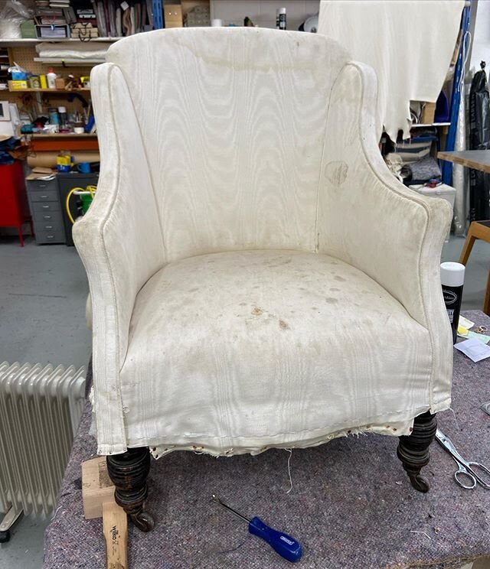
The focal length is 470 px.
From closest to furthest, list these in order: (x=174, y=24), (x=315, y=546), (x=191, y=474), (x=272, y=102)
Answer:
(x=315, y=546)
(x=191, y=474)
(x=272, y=102)
(x=174, y=24)

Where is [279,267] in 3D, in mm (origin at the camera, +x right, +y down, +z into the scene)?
(74, -38, 1018)

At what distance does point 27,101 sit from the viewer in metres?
3.67

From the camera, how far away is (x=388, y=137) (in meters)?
3.14

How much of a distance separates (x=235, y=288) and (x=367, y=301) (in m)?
0.25

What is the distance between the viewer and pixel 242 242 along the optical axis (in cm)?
123

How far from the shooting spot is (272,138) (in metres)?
1.21

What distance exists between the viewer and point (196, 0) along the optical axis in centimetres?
338

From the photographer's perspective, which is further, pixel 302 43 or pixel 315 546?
pixel 302 43

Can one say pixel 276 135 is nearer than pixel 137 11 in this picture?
Yes

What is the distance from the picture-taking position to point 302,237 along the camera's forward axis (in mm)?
1244

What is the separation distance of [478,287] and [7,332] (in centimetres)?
244

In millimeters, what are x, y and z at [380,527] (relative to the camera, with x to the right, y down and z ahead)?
(249, 448, 859)

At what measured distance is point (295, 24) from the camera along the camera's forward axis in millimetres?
3543

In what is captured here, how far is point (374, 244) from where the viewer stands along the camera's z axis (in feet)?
3.15

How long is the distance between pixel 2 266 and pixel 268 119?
8.48 feet

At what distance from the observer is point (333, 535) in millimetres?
845

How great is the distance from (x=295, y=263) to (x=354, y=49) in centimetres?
186

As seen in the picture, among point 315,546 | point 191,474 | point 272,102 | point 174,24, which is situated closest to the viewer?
point 315,546

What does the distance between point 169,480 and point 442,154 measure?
80.3 inches

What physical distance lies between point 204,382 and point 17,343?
166 centimetres

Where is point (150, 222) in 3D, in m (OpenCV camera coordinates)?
(-0.22, -0.14, 1.07)

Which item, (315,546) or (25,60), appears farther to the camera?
(25,60)
